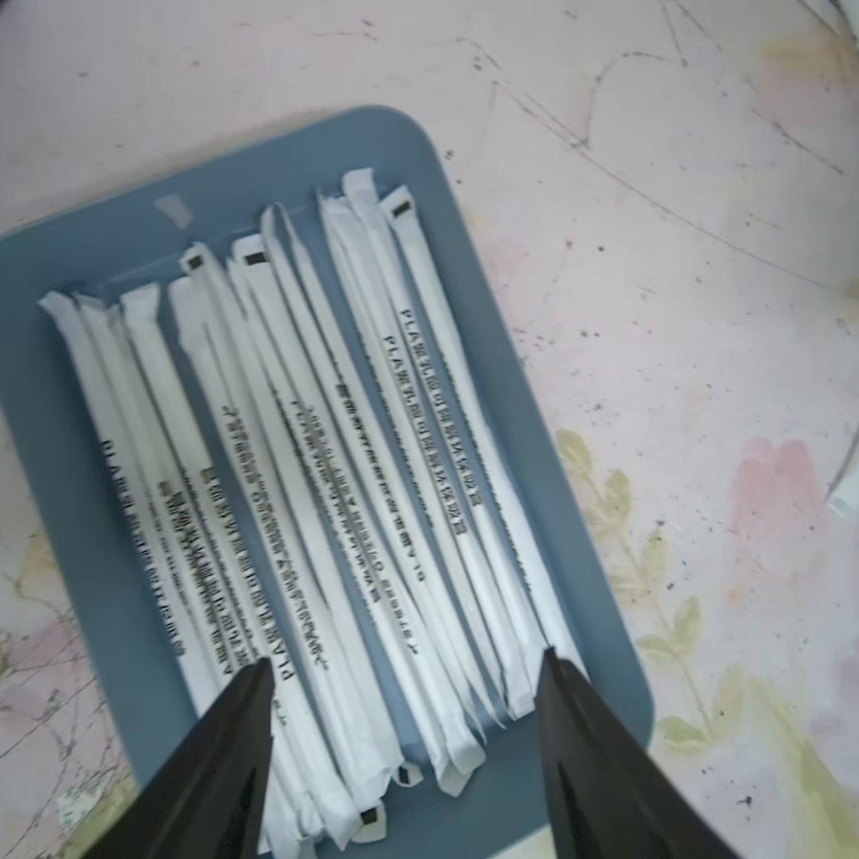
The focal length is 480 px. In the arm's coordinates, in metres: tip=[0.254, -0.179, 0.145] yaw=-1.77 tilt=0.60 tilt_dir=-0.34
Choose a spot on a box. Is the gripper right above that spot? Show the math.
Box: pixel (56, 475)
Spot straight below the gripper: (383, 578)
Offset right in the image ≈ -0.119 m
Offset up in the image ≈ 0.041 m
Image right, in the arm's axes = (cos(yaw), sin(yaw)) = (cos(-1.77), sin(-1.77)) = (-0.198, -0.980)
Image up, in the arm's axes = (-sin(yaw), cos(yaw)) = (0.980, -0.198)
Move = offset right × image right + offset up × image up = -0.119 × (-0.198, -0.980) + 0.041 × (0.980, -0.198) = (0.064, 0.109) m
New position = tip + move = (0.254, -0.179) + (0.064, 0.109) = (0.318, -0.070) m
Length of the move = √(0.064² + 0.109²) = 0.126 m
Lined up (within 0.02 m)? 0.126 ≥ 0.02, so no
